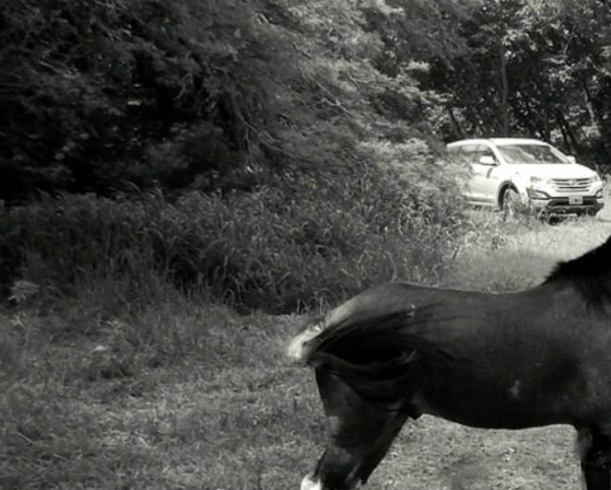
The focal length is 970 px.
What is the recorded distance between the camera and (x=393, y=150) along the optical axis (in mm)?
14299

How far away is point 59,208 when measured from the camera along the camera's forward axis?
36.9ft

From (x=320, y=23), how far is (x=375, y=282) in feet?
16.0

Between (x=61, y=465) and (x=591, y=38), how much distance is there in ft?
95.0

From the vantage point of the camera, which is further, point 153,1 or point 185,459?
point 153,1

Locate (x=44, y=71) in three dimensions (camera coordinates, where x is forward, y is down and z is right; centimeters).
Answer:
(1184, -210, -314)

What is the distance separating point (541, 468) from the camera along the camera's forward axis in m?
6.62

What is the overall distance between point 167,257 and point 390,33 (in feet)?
26.2

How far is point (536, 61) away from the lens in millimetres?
35818

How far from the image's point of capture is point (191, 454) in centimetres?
658

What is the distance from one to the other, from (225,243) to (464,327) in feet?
21.6

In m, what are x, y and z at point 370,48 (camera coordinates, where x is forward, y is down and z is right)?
(15.10, -3.06, 1.01)

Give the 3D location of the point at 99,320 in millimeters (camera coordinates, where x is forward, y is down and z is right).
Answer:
(9242, 721, -1944)

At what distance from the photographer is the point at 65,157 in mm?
12401

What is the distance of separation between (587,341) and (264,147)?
9275 mm

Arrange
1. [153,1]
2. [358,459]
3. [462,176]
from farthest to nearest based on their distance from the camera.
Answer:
[462,176] → [153,1] → [358,459]

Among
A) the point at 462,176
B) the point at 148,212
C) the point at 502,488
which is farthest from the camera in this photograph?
the point at 462,176

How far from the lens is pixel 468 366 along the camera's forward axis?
435 cm

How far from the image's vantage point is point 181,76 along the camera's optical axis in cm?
1212

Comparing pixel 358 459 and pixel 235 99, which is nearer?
pixel 358 459

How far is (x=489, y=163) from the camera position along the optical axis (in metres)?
22.0

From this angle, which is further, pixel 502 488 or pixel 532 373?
pixel 502 488

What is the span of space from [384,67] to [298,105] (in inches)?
174
